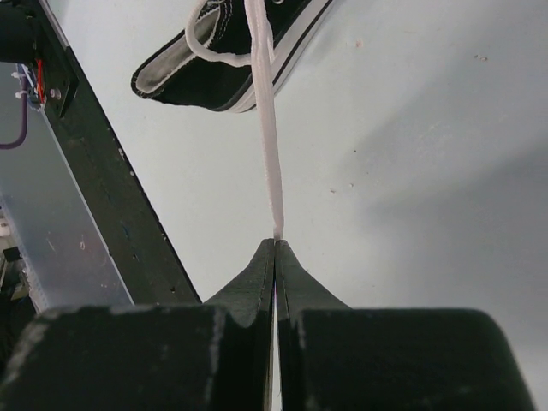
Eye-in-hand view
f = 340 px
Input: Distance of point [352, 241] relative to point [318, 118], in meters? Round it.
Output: 0.08 meters.
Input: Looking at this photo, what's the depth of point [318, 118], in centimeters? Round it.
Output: 20 centimeters.
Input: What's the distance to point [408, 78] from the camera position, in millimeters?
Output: 166 millimeters.
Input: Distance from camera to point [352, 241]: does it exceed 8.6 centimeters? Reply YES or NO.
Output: YES.
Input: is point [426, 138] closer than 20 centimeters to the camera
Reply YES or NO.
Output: YES.
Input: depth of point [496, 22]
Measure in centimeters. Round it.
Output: 14 centimeters.
